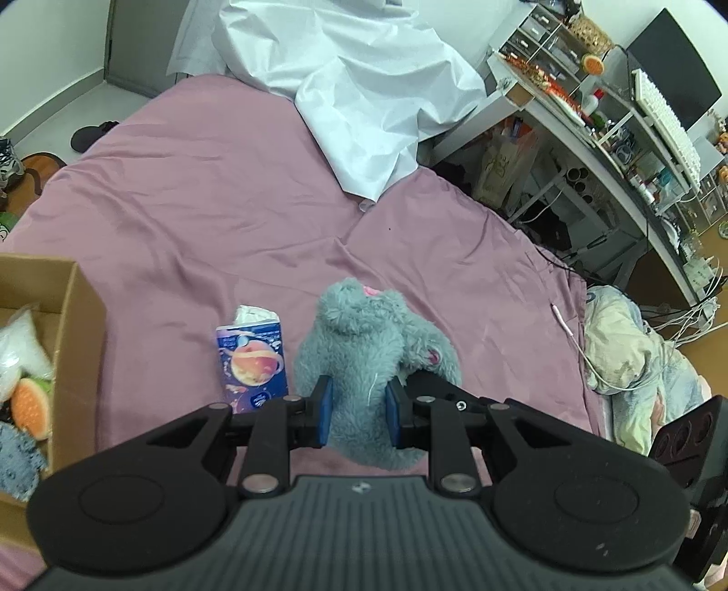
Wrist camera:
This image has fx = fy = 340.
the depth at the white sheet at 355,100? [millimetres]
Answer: It's 524 mm away.
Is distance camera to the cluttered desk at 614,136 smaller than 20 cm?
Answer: no
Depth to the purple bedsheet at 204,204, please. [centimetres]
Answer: Around 32.4 cm.
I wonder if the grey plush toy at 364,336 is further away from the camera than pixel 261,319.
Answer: no
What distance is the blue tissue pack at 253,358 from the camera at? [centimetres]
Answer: Depth: 23.9 cm.
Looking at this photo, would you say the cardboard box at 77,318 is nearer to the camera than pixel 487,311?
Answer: yes
